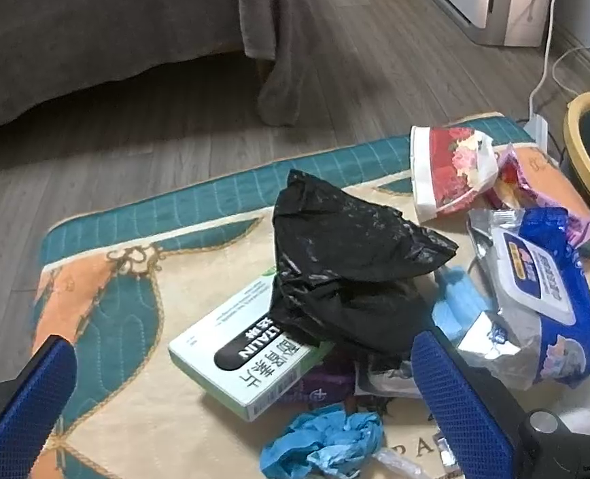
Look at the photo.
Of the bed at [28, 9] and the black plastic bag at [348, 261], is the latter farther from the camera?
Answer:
No
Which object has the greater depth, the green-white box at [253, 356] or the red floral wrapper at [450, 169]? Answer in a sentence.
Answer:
My answer is the red floral wrapper.
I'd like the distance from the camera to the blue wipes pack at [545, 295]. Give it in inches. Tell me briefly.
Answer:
About 8.8 inches.
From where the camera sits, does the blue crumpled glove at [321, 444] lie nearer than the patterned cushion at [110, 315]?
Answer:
Yes
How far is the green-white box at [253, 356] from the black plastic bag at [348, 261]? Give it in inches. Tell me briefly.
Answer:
Around 3.3 inches, point to point.
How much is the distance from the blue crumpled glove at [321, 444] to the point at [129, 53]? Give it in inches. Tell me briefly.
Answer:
approx 29.0 inches
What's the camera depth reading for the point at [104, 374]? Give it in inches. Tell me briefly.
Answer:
11.0 inches, roughly.
